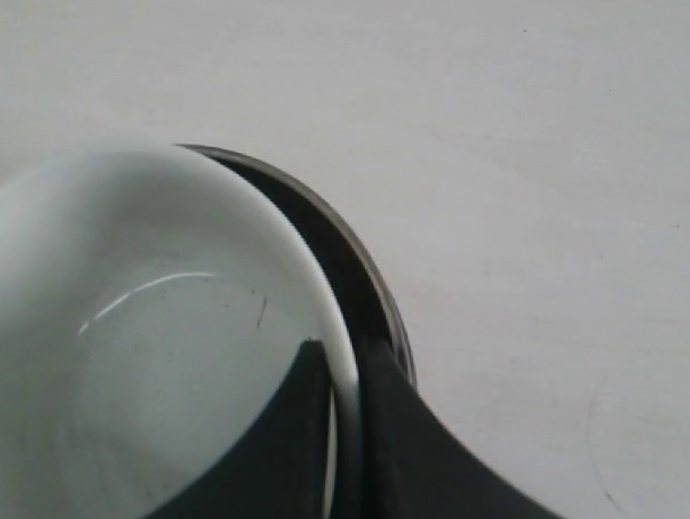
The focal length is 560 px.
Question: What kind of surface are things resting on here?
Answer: A pale, whitish flat surface

Question: Find the depth of the white bowl seen at (132, 322).
Answer: 0.166 metres

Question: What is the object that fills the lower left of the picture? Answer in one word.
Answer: Bowl

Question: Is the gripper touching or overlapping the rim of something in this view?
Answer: Yes, the gripper's dark fingers are on either side of a rim.

